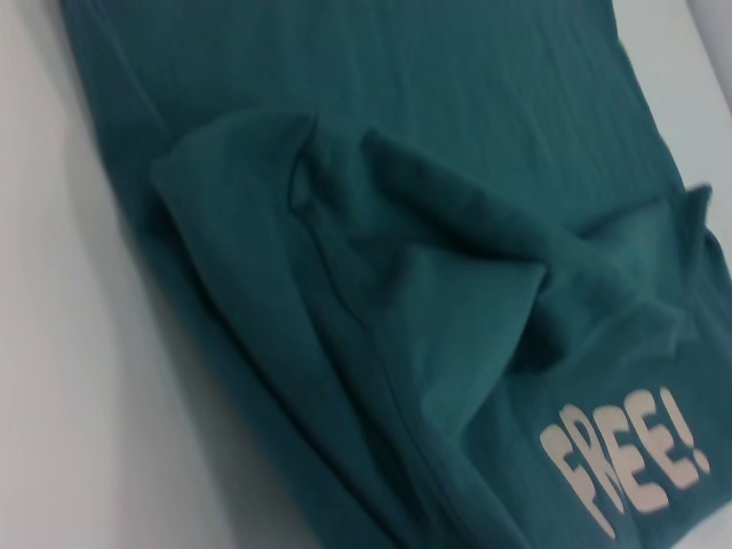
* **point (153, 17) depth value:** 248mm.
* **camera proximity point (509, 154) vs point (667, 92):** Point (509, 154).
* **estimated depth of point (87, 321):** 194mm.
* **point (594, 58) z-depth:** 555mm.
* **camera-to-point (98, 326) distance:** 195mm.
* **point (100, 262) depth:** 202mm.
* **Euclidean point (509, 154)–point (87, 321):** 273mm.
